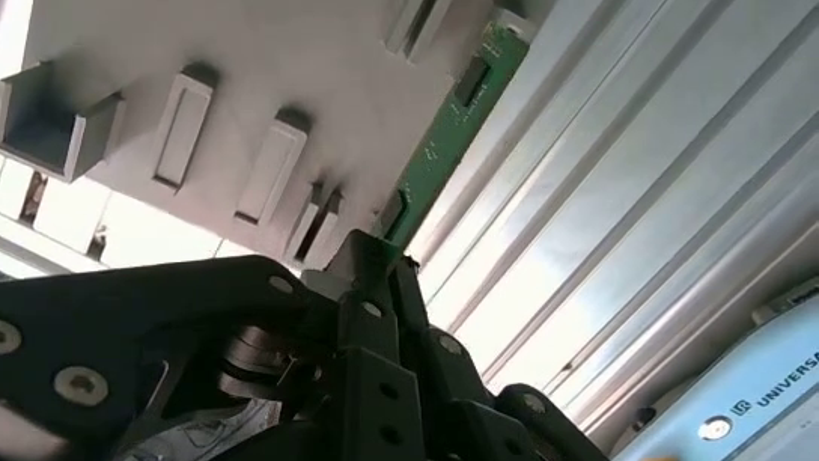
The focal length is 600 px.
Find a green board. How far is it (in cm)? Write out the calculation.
Pixel: (438, 136)
Edge pixels: (386, 238), (512, 33)
Size in pixels = √((512 - 386)² + (238 - 33)²) = 241 px
Real size ≈ 6.1 cm
Depth = focal length · real size / size in pixels = 600 · 6.1 / 241 = 15.2 cm
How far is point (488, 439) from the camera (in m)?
0.095
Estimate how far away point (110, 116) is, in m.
0.282
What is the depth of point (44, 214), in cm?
32.5
